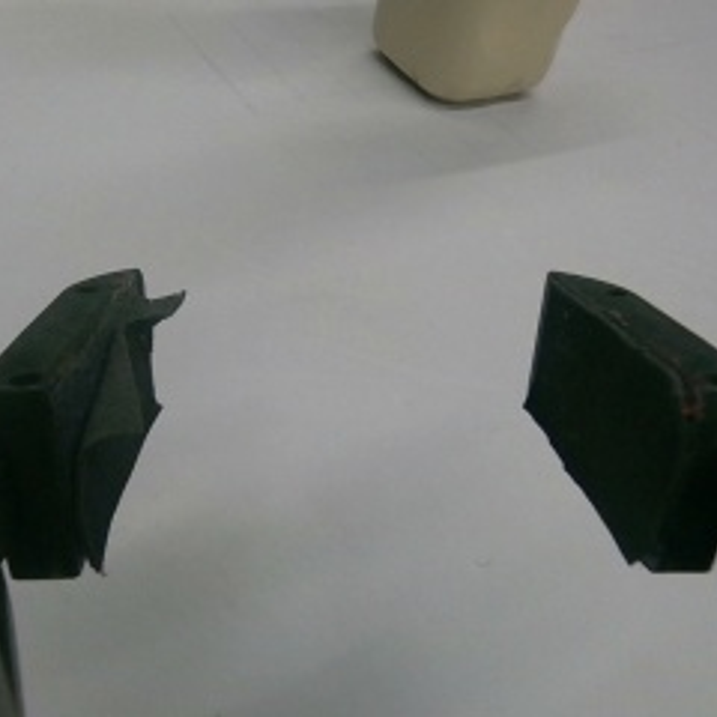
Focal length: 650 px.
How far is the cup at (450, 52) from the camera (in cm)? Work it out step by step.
Real size ≈ 9.2 cm
Endpoints: (377, 52), (554, 52)
Size in the image = 554 − 377 = 177 px
Distance from the camera = focal length × real size / size in the image = 650 × 9.2 / 177 = 33.8 cm
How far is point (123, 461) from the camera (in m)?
0.10
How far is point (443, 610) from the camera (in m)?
0.17
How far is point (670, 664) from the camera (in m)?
0.17
